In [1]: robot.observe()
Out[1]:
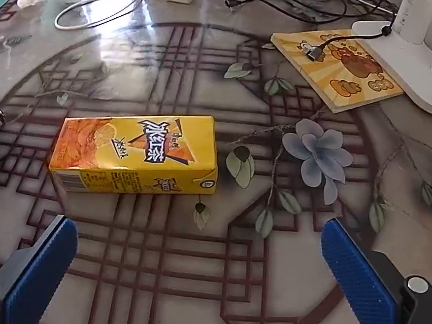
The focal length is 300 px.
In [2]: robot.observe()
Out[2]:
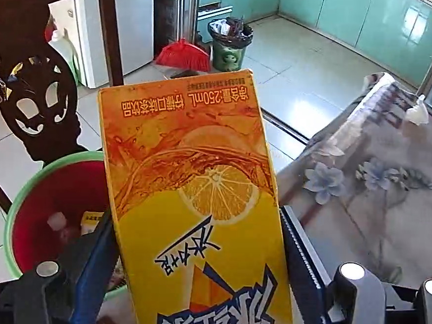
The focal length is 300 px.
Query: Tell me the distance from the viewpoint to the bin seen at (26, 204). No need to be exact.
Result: roughly 16 inches
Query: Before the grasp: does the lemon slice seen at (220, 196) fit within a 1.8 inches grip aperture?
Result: yes
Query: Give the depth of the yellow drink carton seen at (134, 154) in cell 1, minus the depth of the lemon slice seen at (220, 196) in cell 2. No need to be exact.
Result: 5 inches
